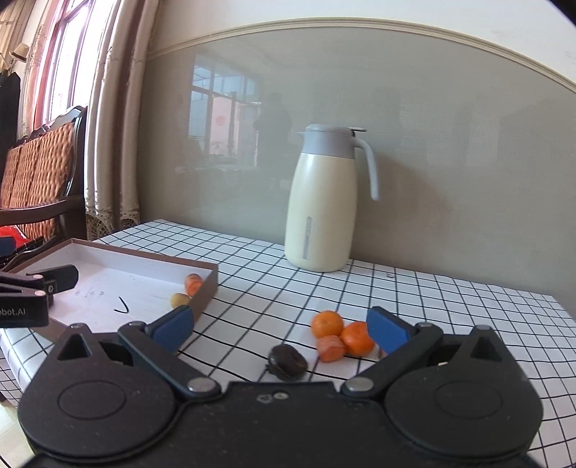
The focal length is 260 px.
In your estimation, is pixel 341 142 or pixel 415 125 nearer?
pixel 341 142

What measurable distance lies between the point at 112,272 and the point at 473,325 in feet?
2.054

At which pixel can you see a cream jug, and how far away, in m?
[322,202], 0.466 m

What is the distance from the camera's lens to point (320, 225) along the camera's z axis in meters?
0.476

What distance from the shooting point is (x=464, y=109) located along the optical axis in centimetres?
42.6

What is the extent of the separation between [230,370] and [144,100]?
85.2 cm

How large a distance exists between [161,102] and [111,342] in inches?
32.83

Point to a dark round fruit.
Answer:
(288, 362)

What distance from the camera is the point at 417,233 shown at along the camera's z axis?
21.23 inches

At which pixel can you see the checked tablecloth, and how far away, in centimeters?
[450, 310], 39.0 centimeters

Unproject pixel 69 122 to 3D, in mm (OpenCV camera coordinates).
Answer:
(-851, -489, 735)

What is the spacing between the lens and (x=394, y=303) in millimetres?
413

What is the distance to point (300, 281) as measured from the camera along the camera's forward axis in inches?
18.62

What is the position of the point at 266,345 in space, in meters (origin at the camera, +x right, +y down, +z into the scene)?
(-0.018, 0.119, 0.304)

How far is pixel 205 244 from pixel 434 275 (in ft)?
1.727

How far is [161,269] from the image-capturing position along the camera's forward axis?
40.7 centimetres

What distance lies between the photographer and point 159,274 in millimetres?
409

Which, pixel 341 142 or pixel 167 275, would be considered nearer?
pixel 167 275

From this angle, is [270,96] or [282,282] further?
[270,96]

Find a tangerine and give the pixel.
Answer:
(327, 323)

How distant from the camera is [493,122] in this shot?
1.330 ft
